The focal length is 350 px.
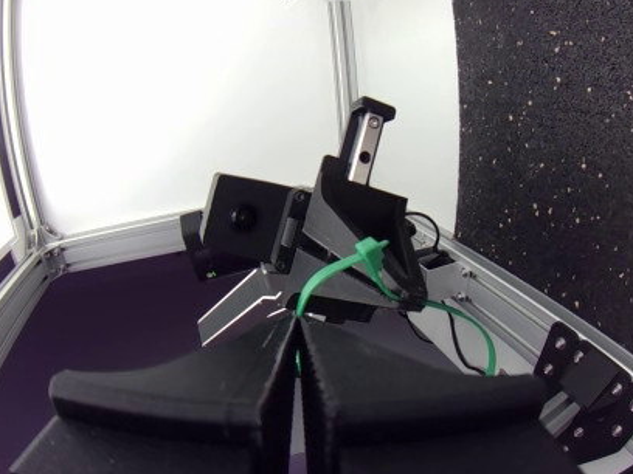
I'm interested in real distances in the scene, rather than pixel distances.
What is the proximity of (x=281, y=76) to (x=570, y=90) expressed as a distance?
590 mm

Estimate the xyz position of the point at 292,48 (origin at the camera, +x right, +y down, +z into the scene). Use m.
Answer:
(-0.049, -0.410, 0.690)

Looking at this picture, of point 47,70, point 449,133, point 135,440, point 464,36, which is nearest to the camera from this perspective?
point 135,440

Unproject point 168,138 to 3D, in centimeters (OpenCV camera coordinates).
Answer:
(-31.2, -20.8, 67.8)

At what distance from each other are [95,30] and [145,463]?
0.81 m

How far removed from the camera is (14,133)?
514mm

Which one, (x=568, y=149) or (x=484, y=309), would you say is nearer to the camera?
(x=568, y=149)

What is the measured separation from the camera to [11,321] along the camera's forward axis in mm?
436

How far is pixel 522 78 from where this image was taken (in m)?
0.32

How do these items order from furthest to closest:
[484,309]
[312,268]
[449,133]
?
[449,133] → [484,309] → [312,268]

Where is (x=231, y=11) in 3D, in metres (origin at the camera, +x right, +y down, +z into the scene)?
(-0.174, -0.477, 0.620)

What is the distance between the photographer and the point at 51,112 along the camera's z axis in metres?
0.56

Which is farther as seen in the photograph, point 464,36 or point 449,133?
point 449,133

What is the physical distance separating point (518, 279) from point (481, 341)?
149 mm

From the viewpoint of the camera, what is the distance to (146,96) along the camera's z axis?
63.0 centimetres

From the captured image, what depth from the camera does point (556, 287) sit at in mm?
334

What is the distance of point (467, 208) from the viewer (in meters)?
0.47

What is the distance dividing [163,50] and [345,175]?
636 mm

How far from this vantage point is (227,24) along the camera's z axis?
0.63 metres

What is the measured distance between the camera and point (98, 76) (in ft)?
1.89

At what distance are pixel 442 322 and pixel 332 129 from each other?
48.6cm

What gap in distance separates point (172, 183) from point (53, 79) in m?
0.37
